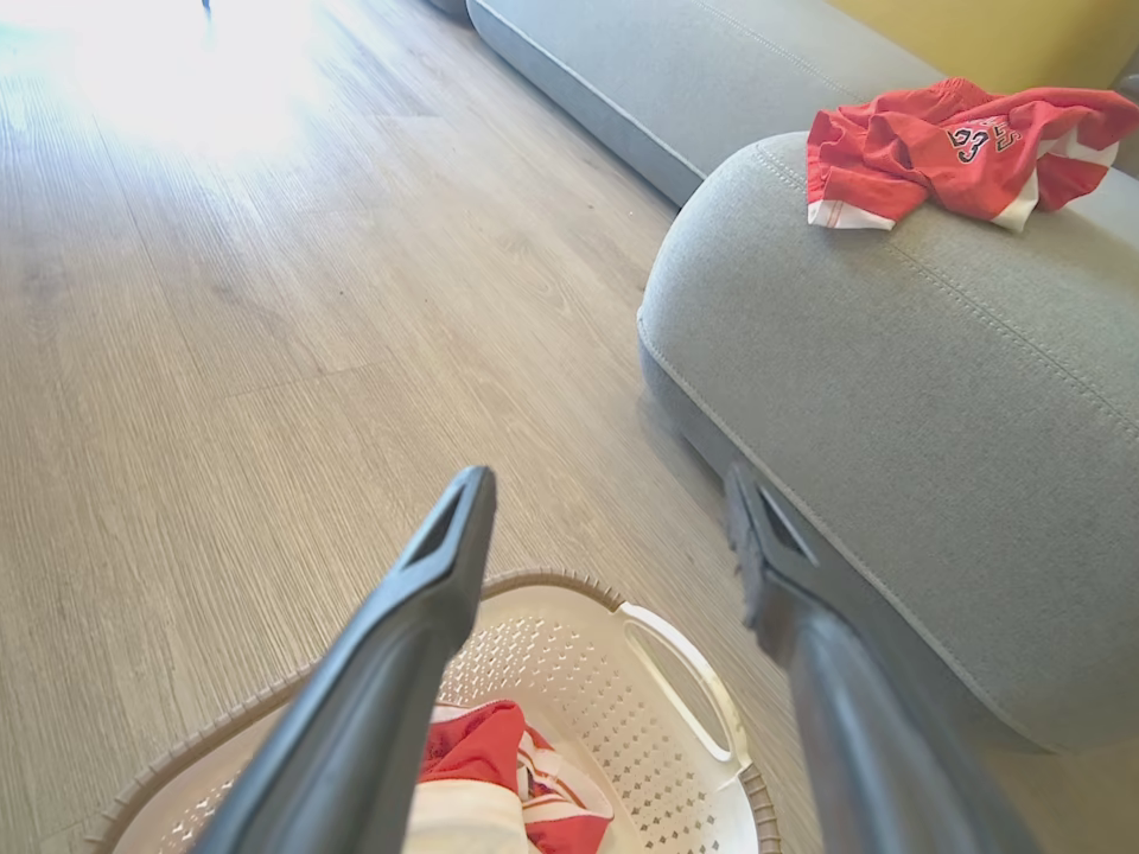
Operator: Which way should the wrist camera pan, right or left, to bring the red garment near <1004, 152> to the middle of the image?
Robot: right
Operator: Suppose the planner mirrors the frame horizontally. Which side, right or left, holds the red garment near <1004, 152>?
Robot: left
